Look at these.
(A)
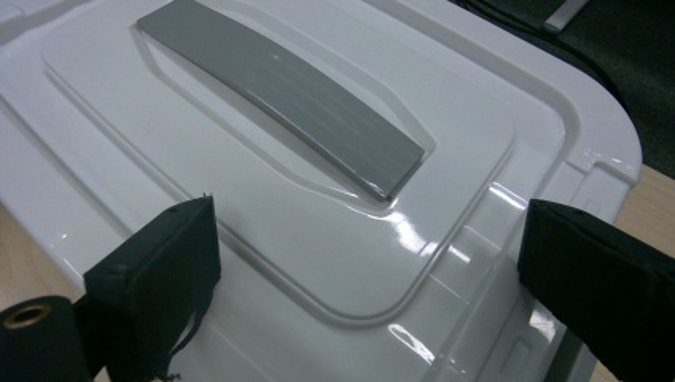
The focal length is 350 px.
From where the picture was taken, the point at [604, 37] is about 136 cm away.
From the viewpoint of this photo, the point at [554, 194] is 10 cm away.
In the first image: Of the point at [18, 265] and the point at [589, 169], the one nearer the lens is the point at [589, 169].
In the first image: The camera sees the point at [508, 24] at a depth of 135 cm.
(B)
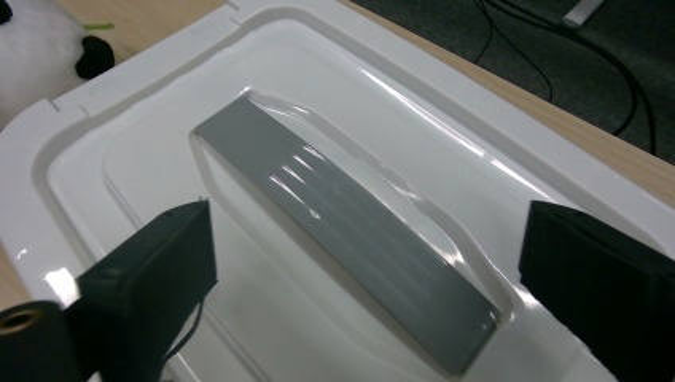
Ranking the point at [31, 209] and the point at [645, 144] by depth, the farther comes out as the point at [645, 144].
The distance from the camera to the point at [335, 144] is 25 cm.
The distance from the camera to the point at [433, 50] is 35 cm.
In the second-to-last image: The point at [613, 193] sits 10 cm from the camera.
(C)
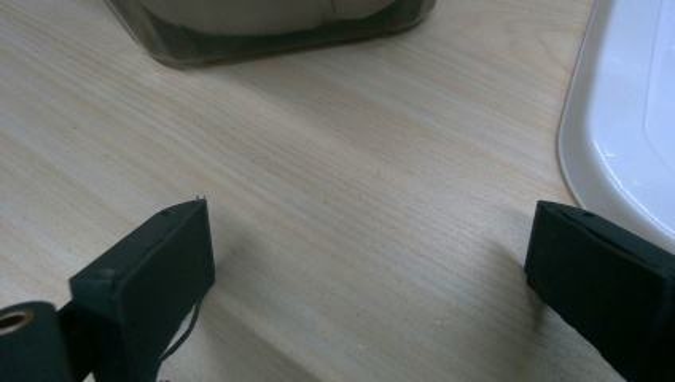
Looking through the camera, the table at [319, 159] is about 12 cm away.
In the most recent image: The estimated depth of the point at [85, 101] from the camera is 13 cm.
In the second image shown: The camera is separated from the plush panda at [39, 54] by 23 cm.
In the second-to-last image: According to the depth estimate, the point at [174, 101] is 26 cm from the camera.
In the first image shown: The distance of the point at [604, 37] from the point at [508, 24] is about 38 cm.
